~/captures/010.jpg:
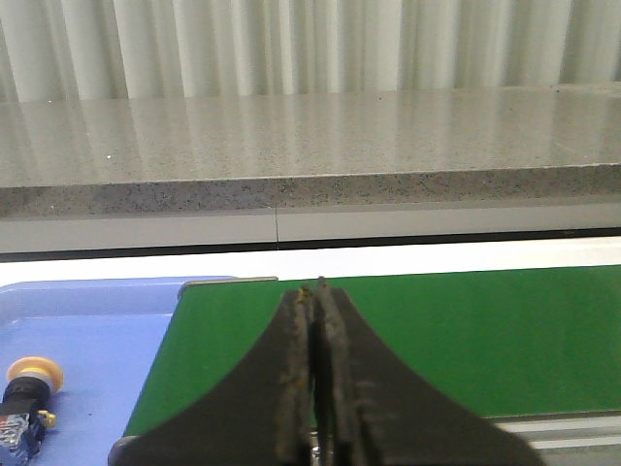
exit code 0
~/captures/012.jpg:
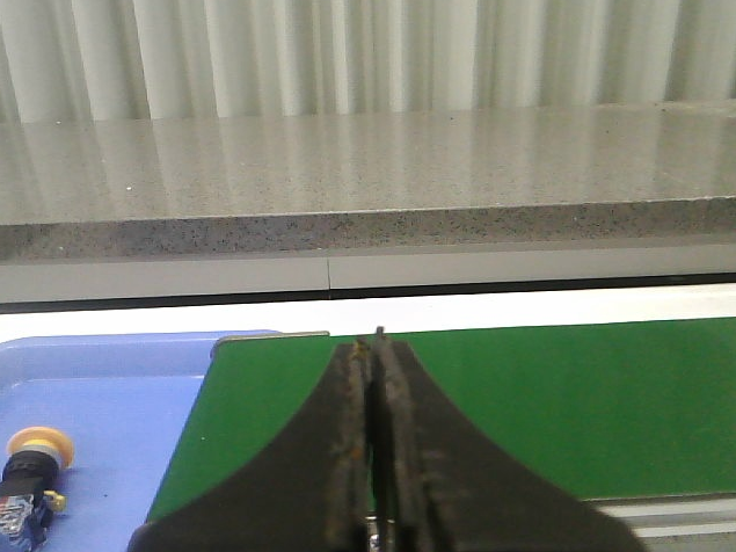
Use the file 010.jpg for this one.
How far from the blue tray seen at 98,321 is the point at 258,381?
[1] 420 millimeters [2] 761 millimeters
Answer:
1
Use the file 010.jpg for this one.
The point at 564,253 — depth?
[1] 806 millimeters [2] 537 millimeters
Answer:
2
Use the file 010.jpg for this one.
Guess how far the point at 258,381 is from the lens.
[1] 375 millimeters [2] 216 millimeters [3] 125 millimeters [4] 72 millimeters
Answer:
4
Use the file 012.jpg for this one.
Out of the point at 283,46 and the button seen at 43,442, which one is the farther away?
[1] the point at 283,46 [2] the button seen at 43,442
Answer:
1
